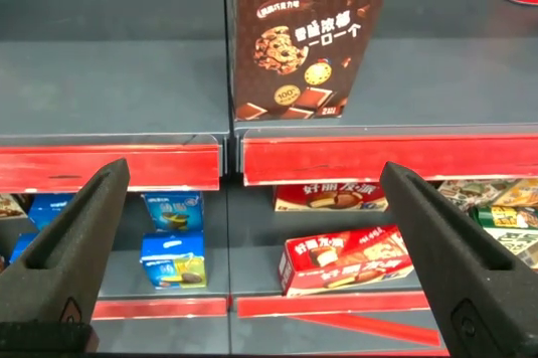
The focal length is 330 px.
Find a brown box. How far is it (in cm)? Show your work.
Position in the image: (299, 39)
Opposite edges: (231, 60), (361, 60)
Apparent size = 361 - 231 = 130 px
Physical size ≈ 8.8 cm
Distance from the camera = focal length × physical size / apparent size = 330 × 8.8 / 130 = 22.3 cm
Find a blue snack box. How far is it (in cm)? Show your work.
Position in the image: (171, 259)
Opposite edges: (140, 262), (203, 259)
Apparent size = √((203 - 140)² + (262 - 259)²) = 63 px
Physical size ≈ 9.5 cm
Distance from the camera = focal length × physical size / apparent size = 330 × 9.5 / 63 = 49.8 cm
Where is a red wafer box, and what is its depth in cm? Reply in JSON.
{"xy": [330, 261], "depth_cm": 50.1}
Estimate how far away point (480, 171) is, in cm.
27.2
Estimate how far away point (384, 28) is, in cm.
34.7
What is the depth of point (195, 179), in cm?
26.9
